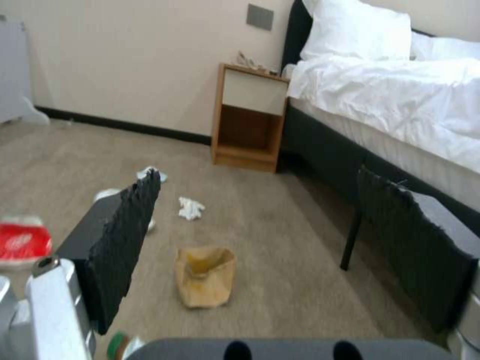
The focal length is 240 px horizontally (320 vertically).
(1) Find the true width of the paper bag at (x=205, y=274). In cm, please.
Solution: approximately 15.8 cm
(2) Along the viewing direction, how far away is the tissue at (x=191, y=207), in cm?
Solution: approximately 97.9 cm
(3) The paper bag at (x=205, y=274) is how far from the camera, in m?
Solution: approximately 0.670 m
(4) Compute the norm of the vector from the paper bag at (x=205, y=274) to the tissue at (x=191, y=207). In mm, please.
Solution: approximately 344 mm
